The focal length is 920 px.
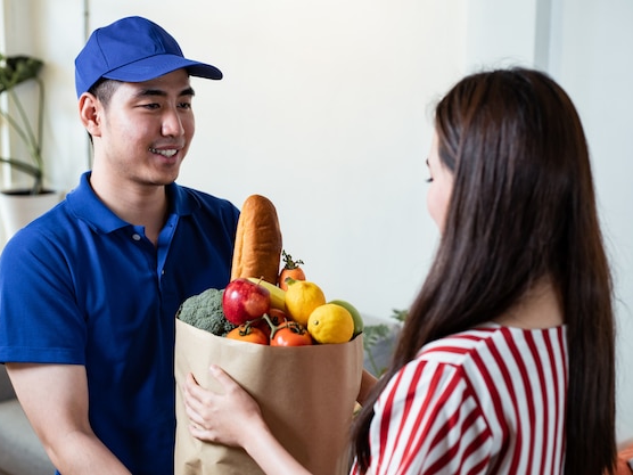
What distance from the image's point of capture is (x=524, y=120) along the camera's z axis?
41.8 inches

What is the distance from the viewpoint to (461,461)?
1037mm

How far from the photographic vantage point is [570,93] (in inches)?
127

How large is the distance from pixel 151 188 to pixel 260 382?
1.89 ft

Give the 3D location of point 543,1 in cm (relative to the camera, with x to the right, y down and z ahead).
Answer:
(77, -80, 313)

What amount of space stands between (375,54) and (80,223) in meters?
2.13

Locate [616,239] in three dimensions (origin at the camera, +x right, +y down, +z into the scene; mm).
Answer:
(1040, 8, 3196)

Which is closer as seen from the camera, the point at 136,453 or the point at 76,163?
the point at 136,453

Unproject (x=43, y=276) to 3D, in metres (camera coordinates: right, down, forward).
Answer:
(-0.46, 0.07, 1.56)

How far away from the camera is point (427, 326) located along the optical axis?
1.11m

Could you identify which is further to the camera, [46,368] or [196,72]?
[196,72]

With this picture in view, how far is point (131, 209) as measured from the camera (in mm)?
1759

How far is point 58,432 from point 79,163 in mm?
3439

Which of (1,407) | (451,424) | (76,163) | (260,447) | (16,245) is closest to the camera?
(451,424)

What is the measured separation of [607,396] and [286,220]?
2848 millimetres

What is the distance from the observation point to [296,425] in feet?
4.48

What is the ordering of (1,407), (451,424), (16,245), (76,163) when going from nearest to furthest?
(451,424)
(16,245)
(1,407)
(76,163)

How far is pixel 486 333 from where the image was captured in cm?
107

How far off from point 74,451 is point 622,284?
2253 mm

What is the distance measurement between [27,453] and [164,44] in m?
2.17

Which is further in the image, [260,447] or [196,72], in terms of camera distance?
[196,72]

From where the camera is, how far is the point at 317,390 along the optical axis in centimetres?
136

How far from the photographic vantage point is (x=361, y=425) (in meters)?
1.15
